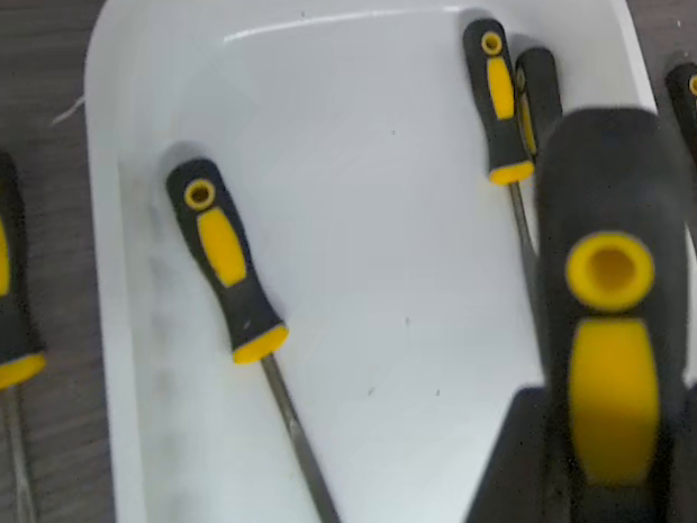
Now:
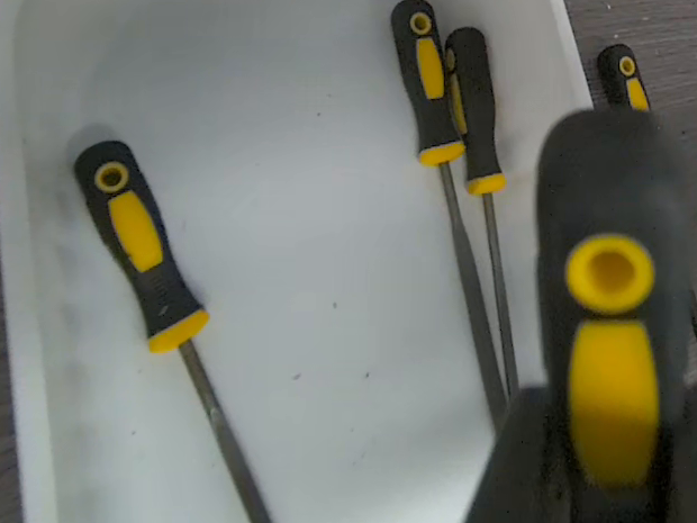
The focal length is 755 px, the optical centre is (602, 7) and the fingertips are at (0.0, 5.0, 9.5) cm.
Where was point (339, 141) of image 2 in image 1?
[413, 160]
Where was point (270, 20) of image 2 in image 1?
[350, 41]
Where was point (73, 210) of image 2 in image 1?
[164, 225]
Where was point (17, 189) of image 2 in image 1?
[113, 205]
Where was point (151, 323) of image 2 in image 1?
[235, 336]
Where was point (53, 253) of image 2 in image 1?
[146, 266]
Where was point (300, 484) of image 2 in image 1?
[373, 496]
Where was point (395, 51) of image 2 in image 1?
[466, 70]
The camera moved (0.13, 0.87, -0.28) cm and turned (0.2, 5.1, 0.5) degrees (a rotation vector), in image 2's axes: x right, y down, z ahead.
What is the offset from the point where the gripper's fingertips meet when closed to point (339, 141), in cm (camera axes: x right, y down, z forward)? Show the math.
Match in image 1: (413, 160)
Lens distortion: small, but non-square pixels can throw off triangulation
Estimated depth ≈ 27.5 cm
Right of the camera ≈ -9.6 cm
Down from the camera ≈ 4.6 cm
Offset = (right, down, depth) - fingertips = (-9.6, 4.6, 27.5) - (0.0, 5.0, 9.5) = (-9.6, -0.4, 18.0) cm
Between the fingers? no
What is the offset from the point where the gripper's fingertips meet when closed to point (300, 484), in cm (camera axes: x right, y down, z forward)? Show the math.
Match in image 1: (373, 496)
Lens distortion: small
Corrected for the turn = (373, 496) rotated by (-0.2, -5.1, -0.5) degrees = (301, 518)
Shift in y = 518 - 484 = 34 px
Pixels from centre = 518 - 7 = 511 px
Depth = (focal length * move down - pixels from centre * move ahead) / shift = (755 * 0.87 - 511 * (-0.28)) / 34 = (656.85 - (-143.08)) / 34 = 799.93 / 34 = 23.5 cm
Right of the camera ≈ -9.5 cm
Down from the camera ≈ 14.0 cm
Offset = (right, down, depth) - fingertips = (-9.5, 14.0, 23.5) - (0.0, 5.0, 9.5) = (-9.5, 9.0, 14.0) cm
Between the fingers? no
